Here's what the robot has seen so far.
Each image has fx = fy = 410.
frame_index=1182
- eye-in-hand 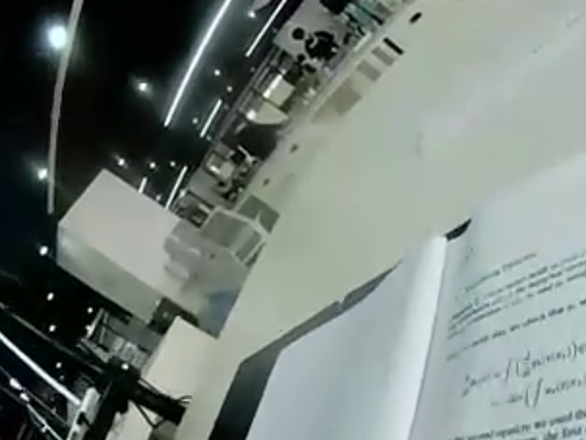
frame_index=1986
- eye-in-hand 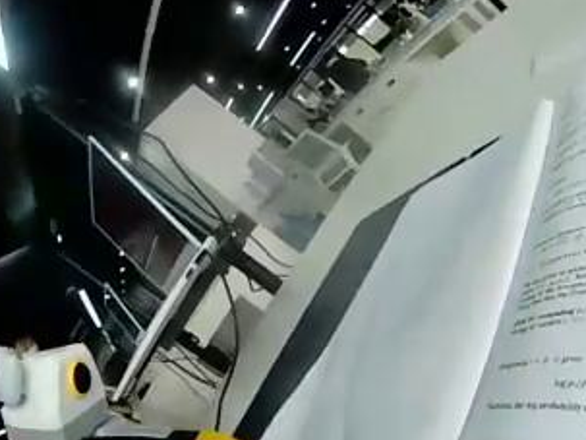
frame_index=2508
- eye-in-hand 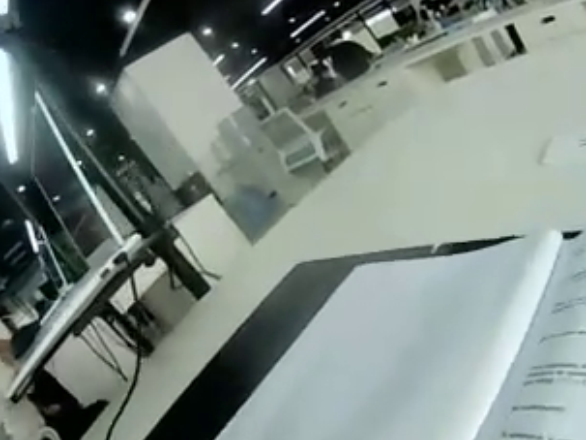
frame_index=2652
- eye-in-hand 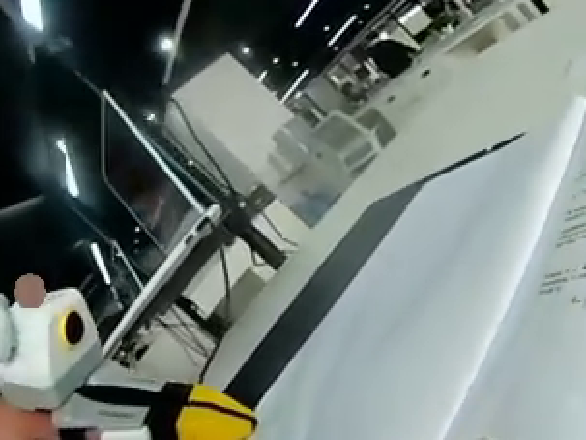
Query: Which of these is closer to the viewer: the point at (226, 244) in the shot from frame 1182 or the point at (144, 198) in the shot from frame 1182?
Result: the point at (226, 244) in the shot from frame 1182
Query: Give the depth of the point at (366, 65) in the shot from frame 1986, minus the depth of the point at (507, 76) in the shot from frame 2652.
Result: 4.13 meters
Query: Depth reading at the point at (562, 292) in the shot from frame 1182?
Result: 0.12 meters
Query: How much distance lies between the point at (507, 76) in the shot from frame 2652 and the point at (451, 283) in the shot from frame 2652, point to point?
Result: 0.44 meters
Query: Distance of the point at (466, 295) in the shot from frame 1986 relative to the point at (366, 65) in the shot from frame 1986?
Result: 4.89 meters
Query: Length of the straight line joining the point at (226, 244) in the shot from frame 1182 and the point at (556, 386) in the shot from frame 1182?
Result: 3.41 meters
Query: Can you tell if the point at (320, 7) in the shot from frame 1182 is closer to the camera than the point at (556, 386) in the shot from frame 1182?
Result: no
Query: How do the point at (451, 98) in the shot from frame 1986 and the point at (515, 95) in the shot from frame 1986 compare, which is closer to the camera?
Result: the point at (515, 95) in the shot from frame 1986
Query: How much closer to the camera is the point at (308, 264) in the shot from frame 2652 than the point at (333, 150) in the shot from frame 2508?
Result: 2.69 meters
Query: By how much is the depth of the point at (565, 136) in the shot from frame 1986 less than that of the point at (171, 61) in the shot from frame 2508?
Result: 4.25 meters
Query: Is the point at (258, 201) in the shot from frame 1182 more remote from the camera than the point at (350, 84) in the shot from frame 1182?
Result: yes
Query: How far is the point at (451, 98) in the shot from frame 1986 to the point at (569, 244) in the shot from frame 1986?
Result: 0.50 meters
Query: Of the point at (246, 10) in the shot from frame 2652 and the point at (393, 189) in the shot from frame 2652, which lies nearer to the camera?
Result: the point at (393, 189) in the shot from frame 2652
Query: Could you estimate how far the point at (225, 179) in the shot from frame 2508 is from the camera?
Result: 4.26 meters
